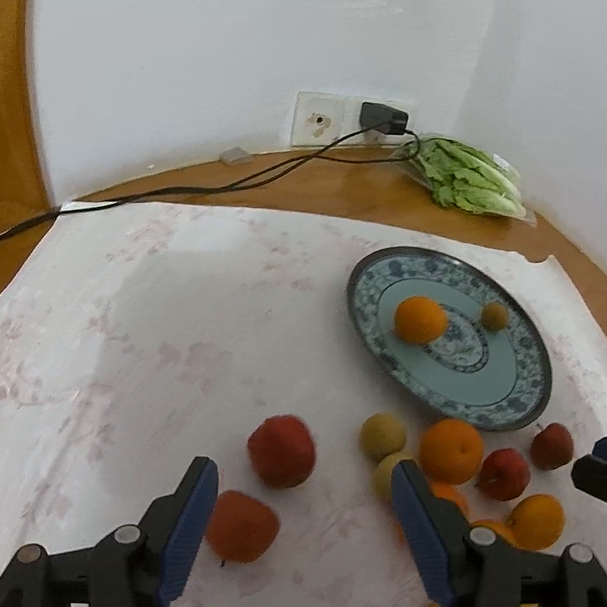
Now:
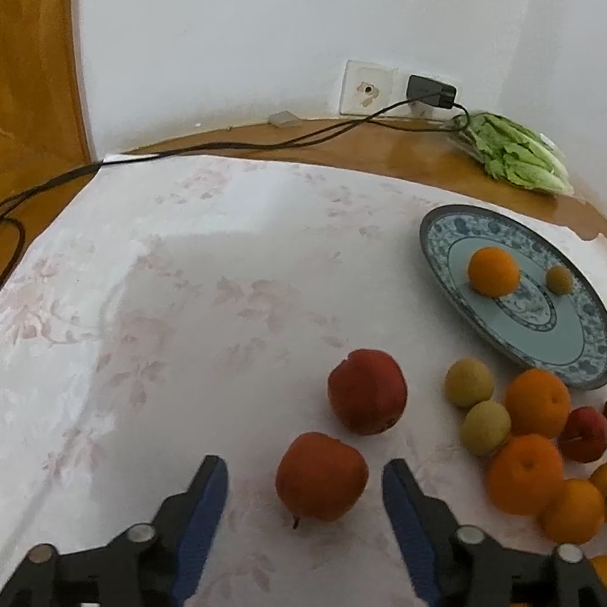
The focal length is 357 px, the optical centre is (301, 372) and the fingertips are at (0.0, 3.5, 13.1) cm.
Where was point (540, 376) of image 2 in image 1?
[451, 427]
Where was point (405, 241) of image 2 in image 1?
[337, 291]
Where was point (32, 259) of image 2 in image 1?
out of view
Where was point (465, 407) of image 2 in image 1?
[378, 458]
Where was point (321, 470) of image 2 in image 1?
[238, 522]
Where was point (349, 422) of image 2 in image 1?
[265, 479]
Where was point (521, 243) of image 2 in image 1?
[459, 279]
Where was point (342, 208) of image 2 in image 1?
[279, 259]
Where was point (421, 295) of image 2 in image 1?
[346, 348]
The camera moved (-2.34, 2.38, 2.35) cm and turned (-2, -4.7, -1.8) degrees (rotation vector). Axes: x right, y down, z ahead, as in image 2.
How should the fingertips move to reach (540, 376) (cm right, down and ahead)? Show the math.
In image 1: (451, 427)
Lens distortion: too large to triangulate
Estimated depth ≈ 14.3 cm
Right of the camera ≈ 11.4 cm
Down from the camera ≈ 0.2 cm
From the fingertips = (right, down, depth) - fingertips = (11.4, 0.2, 14.3) - (0.0, 3.5, 13.1) = (11.4, -3.3, 1.2) cm
Would closing now pinch that exact spot? no
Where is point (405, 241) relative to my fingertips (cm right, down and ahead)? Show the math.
In image 1: (337, 291)
Lens distortion: too large to triangulate
Estimated depth ≈ 23.3 cm
Right of the camera ≈ 7.4 cm
Down from the camera ≈ -9.3 cm
From the fingertips = (right, down, depth) - fingertips = (7.4, -9.3, 23.3) - (0.0, 3.5, 13.1) = (7.4, -12.8, 10.2) cm
Would closing now pinch that exact spot? no
